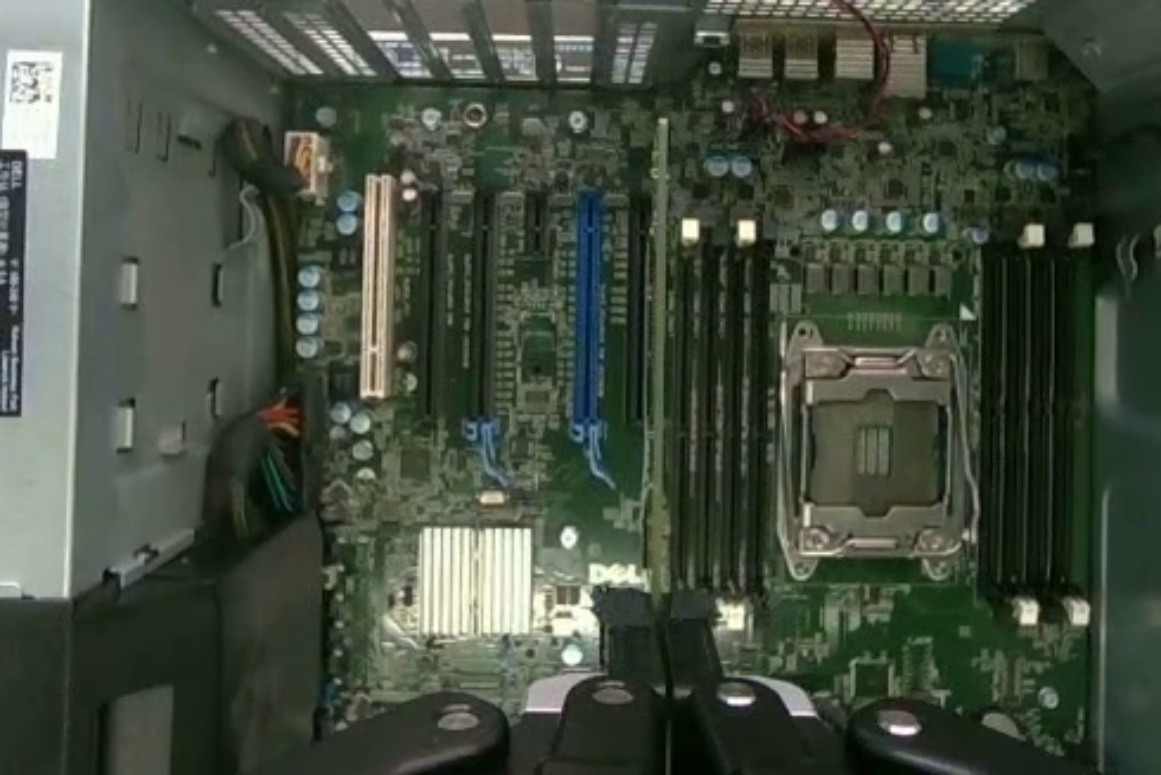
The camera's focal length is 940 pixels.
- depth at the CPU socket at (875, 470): 37 centimetres
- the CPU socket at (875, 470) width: 8 centimetres
